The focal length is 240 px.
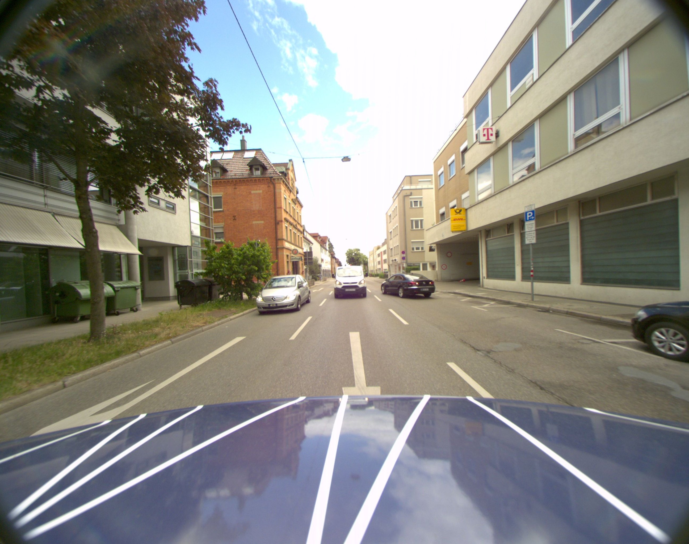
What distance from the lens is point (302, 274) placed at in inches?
1308

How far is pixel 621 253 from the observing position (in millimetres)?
8366

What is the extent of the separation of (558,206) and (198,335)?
14.2 m

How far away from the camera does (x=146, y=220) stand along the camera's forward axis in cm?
1303

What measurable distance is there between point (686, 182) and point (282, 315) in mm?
13220

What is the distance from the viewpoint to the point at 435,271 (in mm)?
25851

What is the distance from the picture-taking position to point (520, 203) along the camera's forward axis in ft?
38.8

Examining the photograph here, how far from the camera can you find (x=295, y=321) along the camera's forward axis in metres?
8.87

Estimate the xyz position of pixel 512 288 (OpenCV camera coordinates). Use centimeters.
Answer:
(968, 81, 1402)

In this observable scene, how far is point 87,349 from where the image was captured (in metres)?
5.38

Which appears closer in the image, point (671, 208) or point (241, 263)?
point (671, 208)

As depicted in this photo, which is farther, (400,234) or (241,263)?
(400,234)

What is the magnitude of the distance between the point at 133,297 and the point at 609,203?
65.0 ft

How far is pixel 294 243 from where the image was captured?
29.2 metres

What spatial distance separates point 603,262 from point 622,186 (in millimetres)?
2923

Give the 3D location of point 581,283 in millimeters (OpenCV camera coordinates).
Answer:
(9584, 342, 9840)

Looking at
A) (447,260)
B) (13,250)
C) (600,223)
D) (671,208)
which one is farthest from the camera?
(447,260)

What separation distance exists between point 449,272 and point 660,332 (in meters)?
22.3

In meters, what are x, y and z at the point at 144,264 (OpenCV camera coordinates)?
(-13.10, -0.67, 15.74)

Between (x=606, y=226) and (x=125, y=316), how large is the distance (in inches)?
775

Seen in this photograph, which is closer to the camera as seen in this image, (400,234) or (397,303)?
(397,303)

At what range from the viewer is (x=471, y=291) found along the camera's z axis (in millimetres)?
16138

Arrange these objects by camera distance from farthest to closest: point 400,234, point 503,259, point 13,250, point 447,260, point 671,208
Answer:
point 400,234
point 447,260
point 503,259
point 13,250
point 671,208
